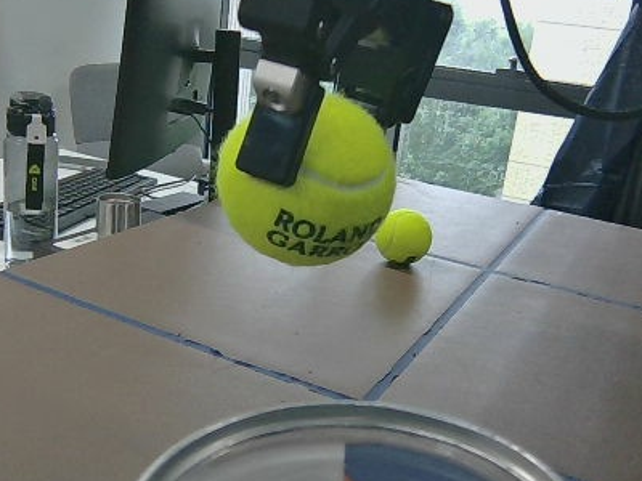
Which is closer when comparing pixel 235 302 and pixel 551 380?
pixel 551 380

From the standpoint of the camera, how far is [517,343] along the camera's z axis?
2.383 feet

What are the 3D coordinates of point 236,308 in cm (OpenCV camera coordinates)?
(-8.2, 6.6, 72.4)

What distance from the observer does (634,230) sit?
121.6 cm

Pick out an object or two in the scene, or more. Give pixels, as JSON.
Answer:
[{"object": "ball", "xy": [305, 194]}]

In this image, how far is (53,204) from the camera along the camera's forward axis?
98.8cm

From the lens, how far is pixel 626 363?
716 millimetres

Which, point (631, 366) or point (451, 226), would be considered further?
point (451, 226)

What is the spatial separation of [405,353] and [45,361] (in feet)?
1.01

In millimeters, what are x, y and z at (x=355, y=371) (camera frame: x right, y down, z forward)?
(29, 110, 630)

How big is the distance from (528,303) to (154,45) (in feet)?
1.96

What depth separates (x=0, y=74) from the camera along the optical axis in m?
2.15

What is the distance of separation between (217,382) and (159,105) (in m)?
0.61

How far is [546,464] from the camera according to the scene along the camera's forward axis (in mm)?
532

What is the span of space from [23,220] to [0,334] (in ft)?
1.26

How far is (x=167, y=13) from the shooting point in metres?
1.04

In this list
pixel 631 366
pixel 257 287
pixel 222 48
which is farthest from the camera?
pixel 222 48

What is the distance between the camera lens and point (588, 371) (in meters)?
0.69
